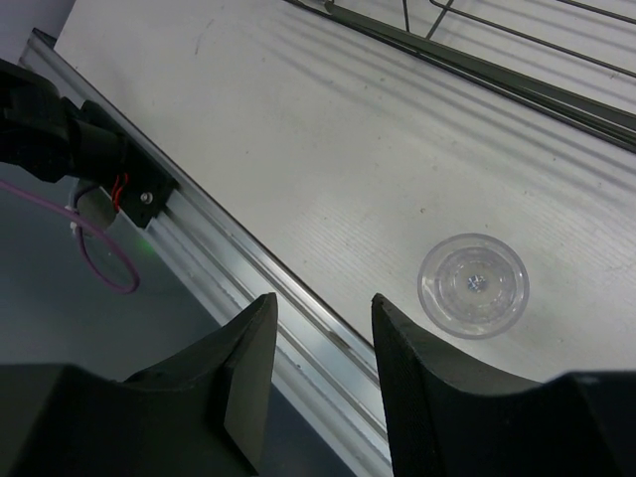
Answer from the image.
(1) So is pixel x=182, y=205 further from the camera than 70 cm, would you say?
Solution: no
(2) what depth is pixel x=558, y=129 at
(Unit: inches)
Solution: 11.1 in
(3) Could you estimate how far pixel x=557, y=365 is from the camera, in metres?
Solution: 0.271 m
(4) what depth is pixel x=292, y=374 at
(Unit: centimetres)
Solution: 35.8 cm
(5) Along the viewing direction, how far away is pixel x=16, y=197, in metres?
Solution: 0.576 m
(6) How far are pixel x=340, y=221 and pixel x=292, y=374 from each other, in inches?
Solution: 5.8 in
